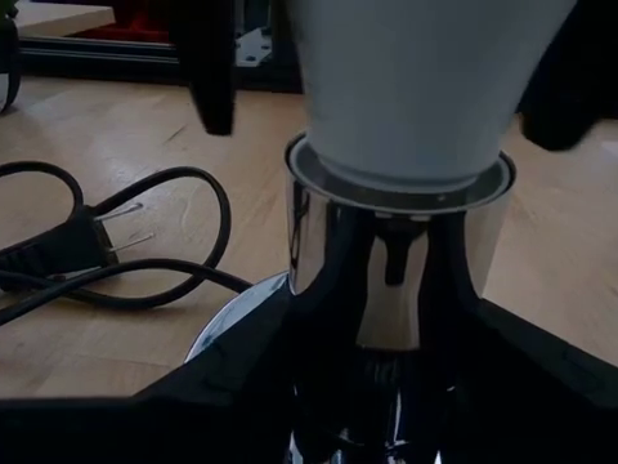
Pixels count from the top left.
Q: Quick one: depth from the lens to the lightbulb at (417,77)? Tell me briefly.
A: The depth of the lightbulb at (417,77) is 5.1cm.
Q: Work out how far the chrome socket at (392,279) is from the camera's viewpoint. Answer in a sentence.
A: Relative to the camera, the chrome socket at (392,279) sits at a depth of 6.7cm.
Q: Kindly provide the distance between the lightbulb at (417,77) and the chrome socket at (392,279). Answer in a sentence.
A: The 3D distance between the lightbulb at (417,77) and the chrome socket at (392,279) comes to 3.2cm.
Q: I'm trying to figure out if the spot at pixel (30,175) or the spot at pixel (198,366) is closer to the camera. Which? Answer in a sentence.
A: Comparing how far the spot at pixel (30,175) and the spot at pixel (198,366) are from the camera, the nearer is the spot at pixel (198,366).
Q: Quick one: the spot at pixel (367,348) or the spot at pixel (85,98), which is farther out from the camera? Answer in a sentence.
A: Of the spot at pixel (85,98) and the spot at pixel (367,348), the one farther from the camera is the spot at pixel (85,98).
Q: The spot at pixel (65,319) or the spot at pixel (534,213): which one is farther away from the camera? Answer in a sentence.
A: Checking the spot at pixel (65,319) against the spot at pixel (534,213), the farther from the camera turns out to be the spot at pixel (534,213).
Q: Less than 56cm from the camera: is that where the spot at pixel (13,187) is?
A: Yes
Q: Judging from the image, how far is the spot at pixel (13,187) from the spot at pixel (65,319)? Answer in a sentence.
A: The real-world distance between the spot at pixel (13,187) and the spot at pixel (65,319) is approximately 11.9cm.
